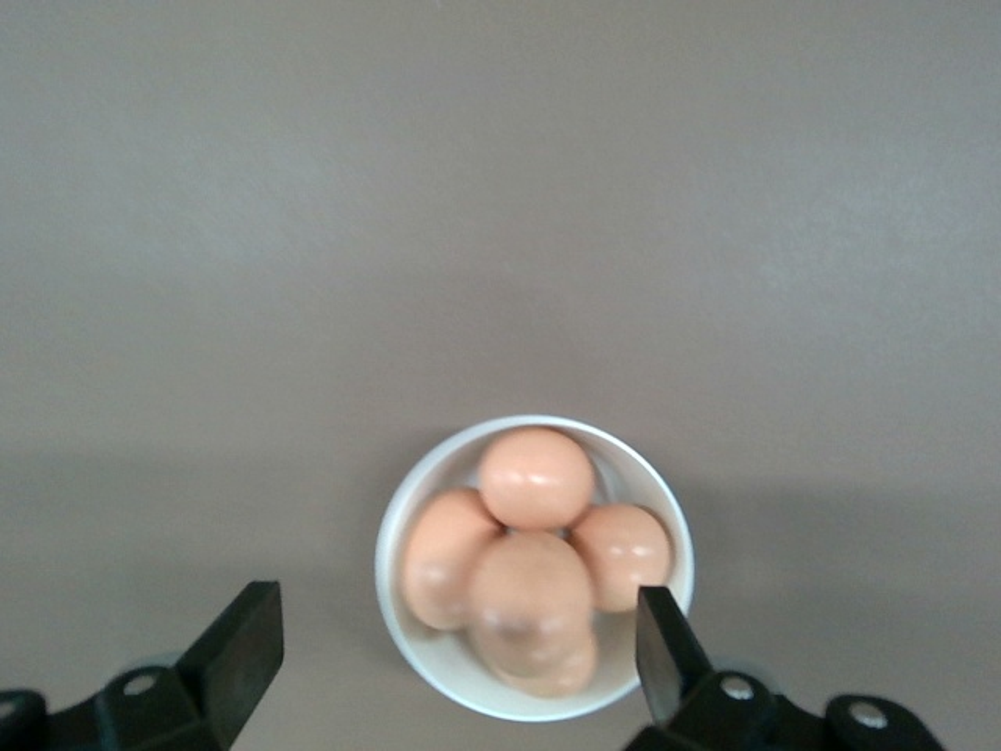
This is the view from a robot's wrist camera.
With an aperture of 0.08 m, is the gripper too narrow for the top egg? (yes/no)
no
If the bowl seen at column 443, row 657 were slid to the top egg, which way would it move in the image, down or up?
up
